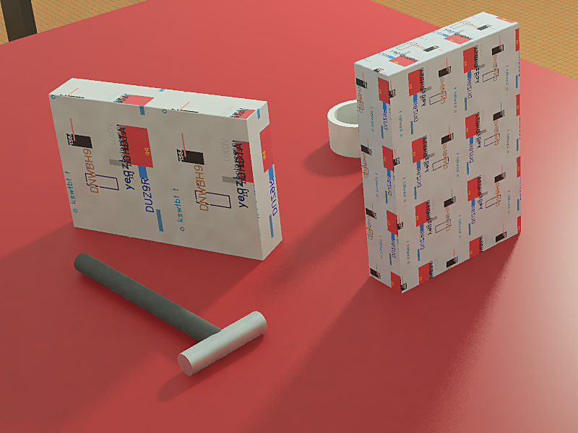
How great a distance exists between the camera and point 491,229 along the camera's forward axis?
163.7 centimetres

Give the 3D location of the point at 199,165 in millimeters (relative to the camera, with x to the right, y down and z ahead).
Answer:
(-111, -63, 1644)

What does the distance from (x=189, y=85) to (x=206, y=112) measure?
588mm

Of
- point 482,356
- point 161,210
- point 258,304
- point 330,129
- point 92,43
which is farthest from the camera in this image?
point 92,43

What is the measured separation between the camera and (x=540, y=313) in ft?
4.964

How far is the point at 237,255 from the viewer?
1.686 meters

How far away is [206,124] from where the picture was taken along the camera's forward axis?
1.607 m

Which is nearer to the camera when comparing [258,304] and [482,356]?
[482,356]

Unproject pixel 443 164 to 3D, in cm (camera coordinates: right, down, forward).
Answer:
(17.8, -6.0, 154.2)

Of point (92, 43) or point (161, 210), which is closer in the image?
point (161, 210)

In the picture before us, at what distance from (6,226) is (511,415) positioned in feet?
2.577

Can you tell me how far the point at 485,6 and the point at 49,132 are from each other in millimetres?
3057

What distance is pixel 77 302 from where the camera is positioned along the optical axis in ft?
5.333

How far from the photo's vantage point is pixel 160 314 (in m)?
1.556

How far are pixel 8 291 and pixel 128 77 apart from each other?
0.664 meters

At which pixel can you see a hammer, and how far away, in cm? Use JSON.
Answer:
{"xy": [177, 317], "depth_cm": 153.6}

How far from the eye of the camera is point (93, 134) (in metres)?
1.698

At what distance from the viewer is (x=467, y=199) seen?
5.215 feet
